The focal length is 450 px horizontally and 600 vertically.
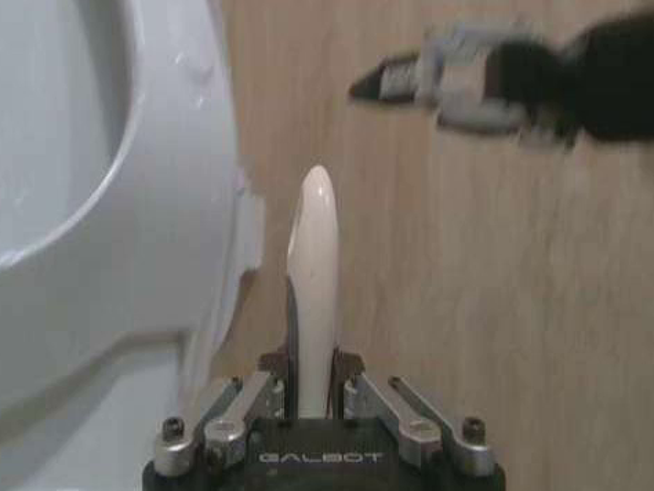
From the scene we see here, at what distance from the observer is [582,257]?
1.621ft

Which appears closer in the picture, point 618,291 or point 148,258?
point 148,258

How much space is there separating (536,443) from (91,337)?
46.7 cm

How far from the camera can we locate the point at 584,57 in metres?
0.232

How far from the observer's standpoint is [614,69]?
225 millimetres

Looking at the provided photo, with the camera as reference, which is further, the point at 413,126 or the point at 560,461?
the point at 413,126

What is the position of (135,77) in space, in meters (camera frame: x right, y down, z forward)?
(-0.130, -0.085, 0.291)

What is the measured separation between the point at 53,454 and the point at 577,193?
0.518 metres

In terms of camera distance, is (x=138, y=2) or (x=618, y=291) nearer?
(x=138, y=2)

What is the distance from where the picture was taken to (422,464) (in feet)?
0.371

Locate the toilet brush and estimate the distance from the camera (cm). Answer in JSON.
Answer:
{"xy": [312, 283], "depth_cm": 17.4}

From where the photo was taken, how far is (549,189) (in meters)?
0.512

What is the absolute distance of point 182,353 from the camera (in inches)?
13.85

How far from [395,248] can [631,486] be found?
1.010 ft

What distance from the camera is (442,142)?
1.888 feet

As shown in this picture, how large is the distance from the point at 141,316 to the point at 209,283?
2.28 inches

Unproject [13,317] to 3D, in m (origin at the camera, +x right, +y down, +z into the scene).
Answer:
(-0.173, 0.030, 0.234)

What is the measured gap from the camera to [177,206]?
310 millimetres
